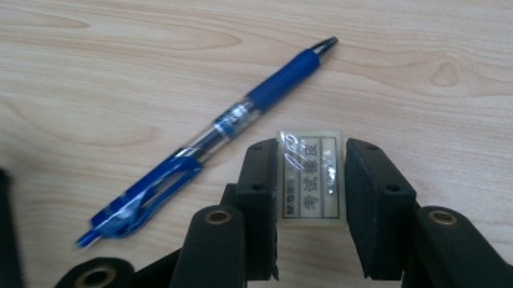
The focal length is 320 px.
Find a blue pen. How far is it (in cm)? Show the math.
Location: (120, 219)
Edge pixels: (85, 247), (328, 53)
Size in pixels = √((328 - 85)² + (247 - 53)²) = 311 px
Actual size ≈ 14.0 cm
Distance from the camera = focal length × actual size / size in pixels = 320 × 14.0 / 311 = 14.4 cm
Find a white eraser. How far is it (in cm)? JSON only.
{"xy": [311, 176], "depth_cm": 10.7}
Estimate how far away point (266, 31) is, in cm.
17.5
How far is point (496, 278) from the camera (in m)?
0.054
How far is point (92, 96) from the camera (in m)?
0.171
